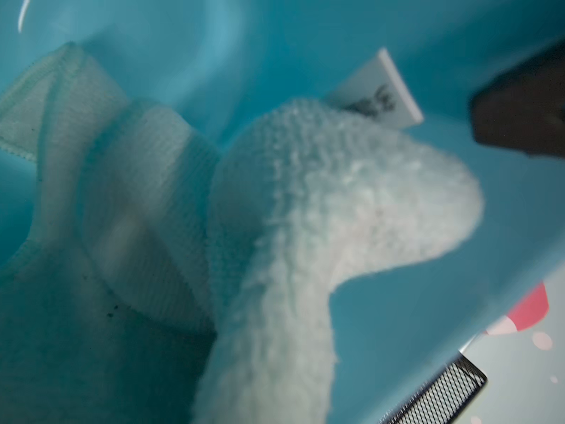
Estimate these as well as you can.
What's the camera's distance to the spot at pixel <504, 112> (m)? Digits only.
0.066
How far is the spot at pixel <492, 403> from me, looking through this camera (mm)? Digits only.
507
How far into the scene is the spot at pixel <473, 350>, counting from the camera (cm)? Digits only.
52.8
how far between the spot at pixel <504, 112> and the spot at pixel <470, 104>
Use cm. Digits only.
0.7
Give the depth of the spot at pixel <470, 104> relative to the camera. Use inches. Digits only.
2.7
